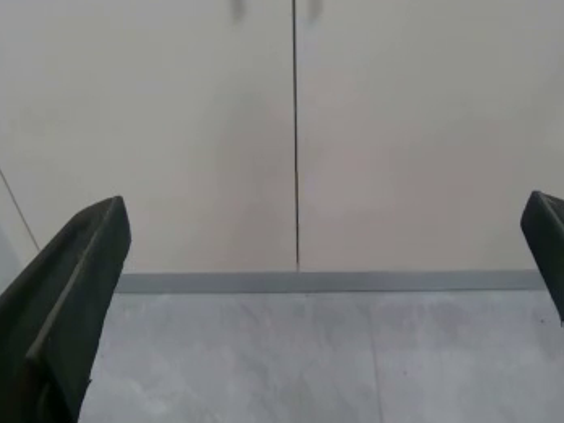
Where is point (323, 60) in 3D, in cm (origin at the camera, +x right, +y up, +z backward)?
(5.0, 18.0, -64.1)

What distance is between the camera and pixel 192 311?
0.971 metres

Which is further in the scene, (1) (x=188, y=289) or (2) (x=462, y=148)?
(1) (x=188, y=289)

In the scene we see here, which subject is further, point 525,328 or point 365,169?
point 525,328

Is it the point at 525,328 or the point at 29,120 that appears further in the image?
the point at 525,328

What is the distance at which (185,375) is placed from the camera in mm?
880

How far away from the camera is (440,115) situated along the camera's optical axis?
689 millimetres

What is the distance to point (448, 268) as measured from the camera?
0.885 metres

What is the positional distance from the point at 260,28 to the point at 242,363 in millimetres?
547

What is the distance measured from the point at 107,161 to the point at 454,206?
0.507 metres

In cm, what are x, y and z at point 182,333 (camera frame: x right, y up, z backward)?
(-17.8, -21.8, -94.2)

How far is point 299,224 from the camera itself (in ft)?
2.687

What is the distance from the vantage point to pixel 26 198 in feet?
2.551

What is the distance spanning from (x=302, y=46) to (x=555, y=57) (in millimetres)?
304

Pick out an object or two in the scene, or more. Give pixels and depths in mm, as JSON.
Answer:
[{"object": "grey tiled floor", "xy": [310, 376], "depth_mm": 871}]

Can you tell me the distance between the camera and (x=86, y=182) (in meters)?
0.761

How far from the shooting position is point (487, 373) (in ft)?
2.835

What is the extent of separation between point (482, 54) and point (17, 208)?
2.224 ft
